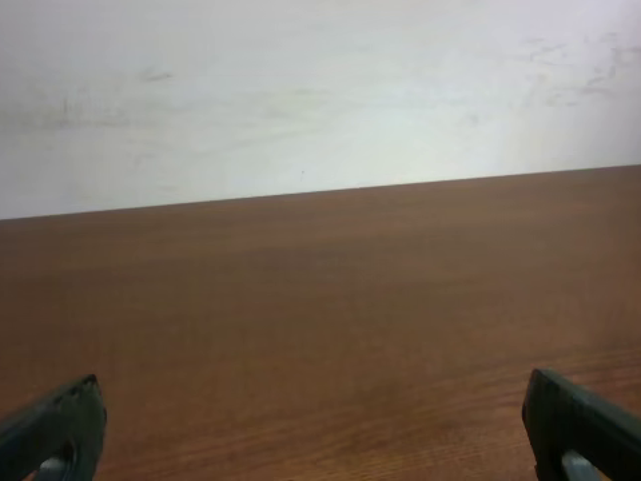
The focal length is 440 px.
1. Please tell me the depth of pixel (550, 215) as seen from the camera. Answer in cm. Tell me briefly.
In this image, the depth of pixel (550, 215) is roughly 59.5 cm.
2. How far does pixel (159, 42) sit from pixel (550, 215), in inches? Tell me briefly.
In the real scene, pixel (550, 215) and pixel (159, 42) are separated by 21.8 in, point to point.
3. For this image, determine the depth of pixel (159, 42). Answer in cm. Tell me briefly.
Pixel (159, 42) sits 51.3 cm from the camera.
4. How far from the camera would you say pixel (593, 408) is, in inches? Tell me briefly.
The camera is separated from pixel (593, 408) by 2.9 in.
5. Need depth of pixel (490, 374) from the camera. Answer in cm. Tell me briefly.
Measured from the camera, pixel (490, 374) is 34.2 cm away.
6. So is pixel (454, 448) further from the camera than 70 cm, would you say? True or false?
False
